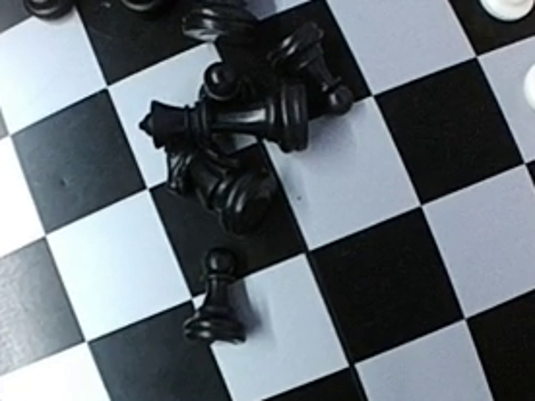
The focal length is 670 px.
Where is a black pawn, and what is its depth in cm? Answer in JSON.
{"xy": [214, 322], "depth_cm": 16.0}
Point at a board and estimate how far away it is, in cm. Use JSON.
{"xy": [425, 289], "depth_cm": 16.5}
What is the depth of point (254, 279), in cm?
17.2
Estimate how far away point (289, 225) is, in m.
0.17
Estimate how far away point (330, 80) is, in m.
0.16
